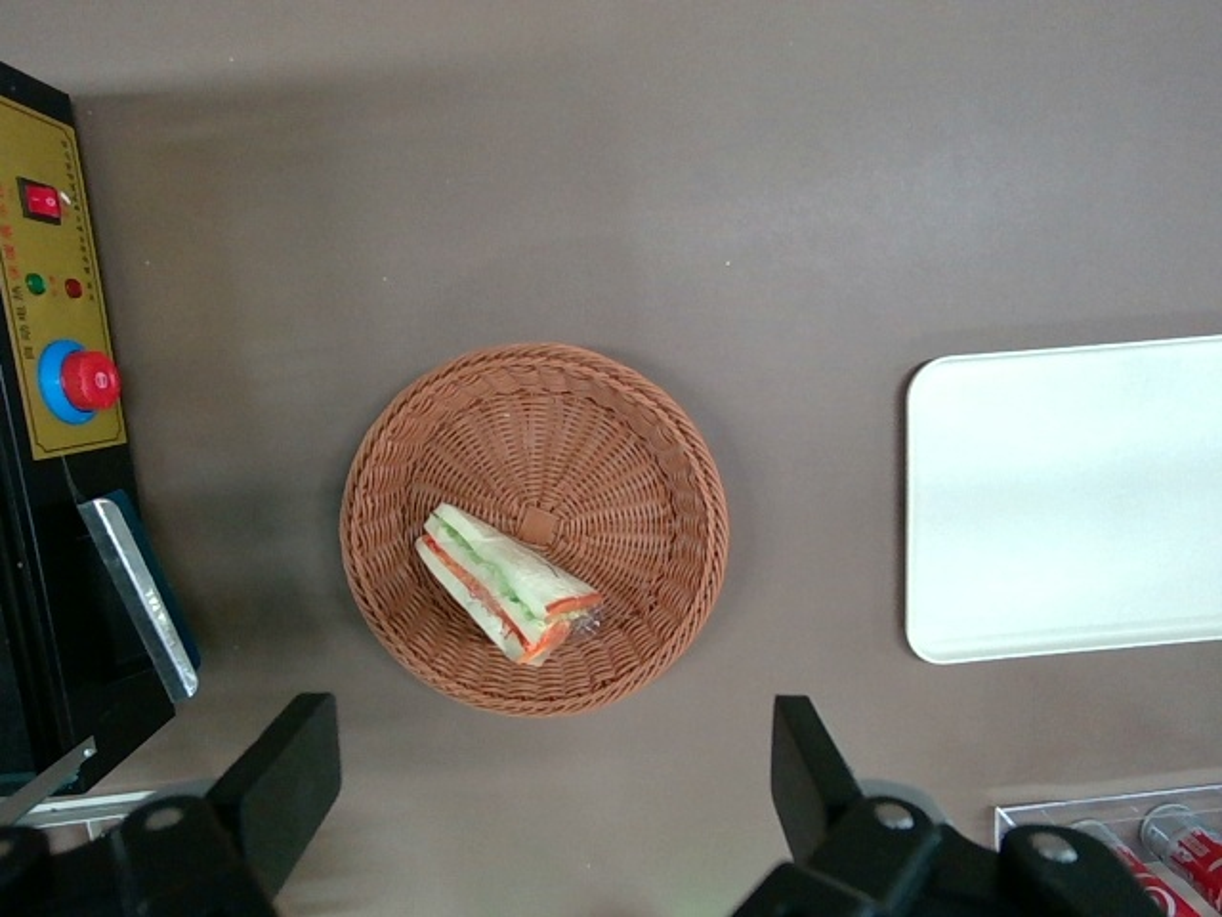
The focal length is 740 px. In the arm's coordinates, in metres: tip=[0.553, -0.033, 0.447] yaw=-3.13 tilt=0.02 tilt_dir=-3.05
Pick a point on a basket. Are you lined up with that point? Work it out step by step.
Basket: at (548, 440)
Where the gripper would land: (589, 446)
Offset right in the image ≈ -0.032 m
Offset up in the image ≈ 0.004 m
Image right, in the arm's axes = (cos(yaw), sin(yaw)) = (cos(-3.13), sin(-3.13)) = (-1.000, -0.012)
Image up, in the arm's axes = (-sin(yaw), cos(yaw)) = (0.012, -1.000)
Move = offset right × image right + offset up × image up = -0.032 × (-1.000, -0.012) + 0.004 × (0.012, -1.000) = (0.032, -0.004) m
New position = tip + move = (0.553, -0.033) + (0.032, -0.004) = (0.585, -0.037) m
Length of the move = √(0.032² + (-0.004)²) = 0.032 m
Lined up (within 0.02 m)? 0.032 ≥ 0.02, so no
